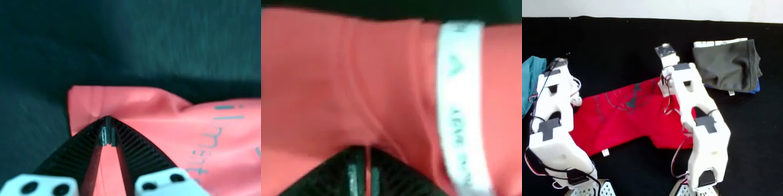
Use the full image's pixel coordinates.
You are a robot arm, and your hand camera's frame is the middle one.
What distance separates pixel (x=329, y=185) from the camera in millimeters? Roughly is fine. Just the number.
Answer: 107
What distance separates pixel (x=387, y=177) from the camera in millimeters? Roughly is fine. Just the number.
Answer: 112
What distance separates pixel (x=443, y=1) from the camera in millimeters? Roughly is fine. Just the number.
Answer: 127
What distance separates pixel (x=416, y=186) from the camera in millimeters? Roughly is fine. Just the number.
Answer: 106
What distance separates pixel (x=492, y=19) from the camera in millimeters? Roughly is fine. Just the number.
Answer: 128
What distance separates pixel (x=278, y=157) from the camera in millimeters? Roughly is fine. Just the number.
Answer: 139
Using depth, how far is pixel (x=387, y=177) from pixel (x=278, y=157) in millimeters? Roughly is fine. Just the number.
Answer: 51
Say how far pixel (x=443, y=1) is from pixel (x=329, y=185). (in millimeters) Roughly is fine. Just the number.
Answer: 75
